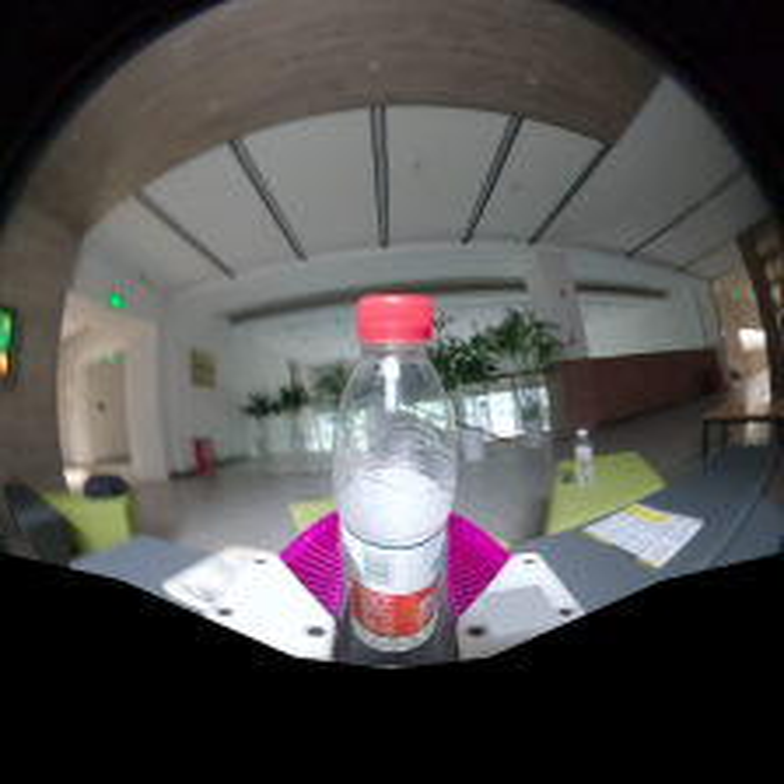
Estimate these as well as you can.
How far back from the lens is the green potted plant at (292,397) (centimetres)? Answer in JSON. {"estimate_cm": 611.0}
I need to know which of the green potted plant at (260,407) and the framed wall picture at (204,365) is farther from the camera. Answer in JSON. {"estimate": "green potted plant"}
